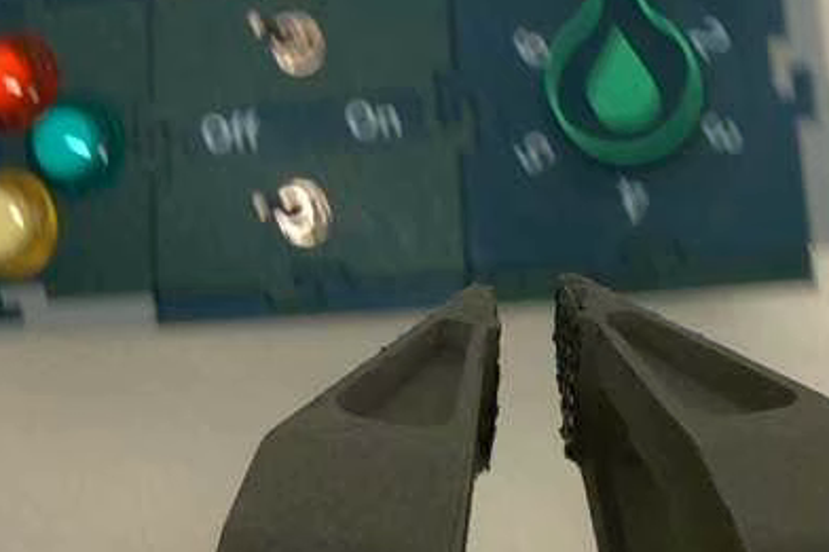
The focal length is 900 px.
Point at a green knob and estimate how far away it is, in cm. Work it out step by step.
Location: (633, 123)
Endpoints: (547, 95), (671, 23)
Size in pixels = sqrt((671 - 547)^2 + (95 - 23)^2) = 143 px
Actual size: about 4.0 cm
Depth = focal length * actual size / size in pixels = 900 * 4.0 / 143 = 25.2 cm
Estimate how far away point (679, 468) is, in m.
0.084
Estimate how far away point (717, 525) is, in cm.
7.5
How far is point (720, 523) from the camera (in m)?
0.075
